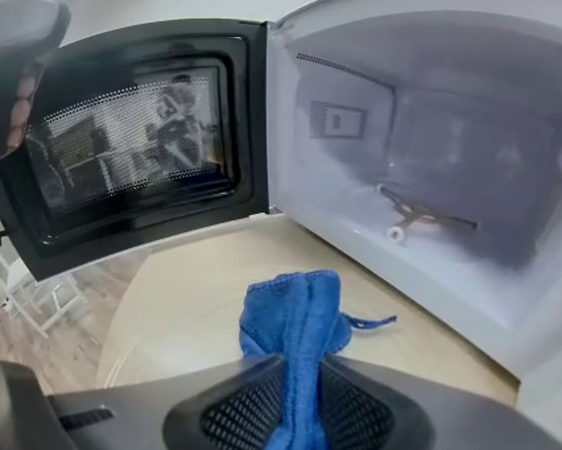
Could you check which is nearer to the camera, the cloth at column 293, row 310 or point column 350, row 81?
the cloth at column 293, row 310
From this vantage point, how far off is point column 181, row 330? Roughly is fine.
15 cm
Distance of point column 461, row 261 from the lens? Roughly is fine.
15 cm
Kindly provide the distance between point column 371, row 288 and the cloth at column 293, row 310. Roughly is fine.
11 cm
How far is point column 181, row 330 from point column 443, row 137? Roughly is fine.
46 cm
How far apart, point to point, are point column 446, row 140 and point column 442, row 107? Roughly is fine.
6 cm
Which is closer to the camera if you compare point column 442, row 107 and point column 371, row 288?
point column 371, row 288
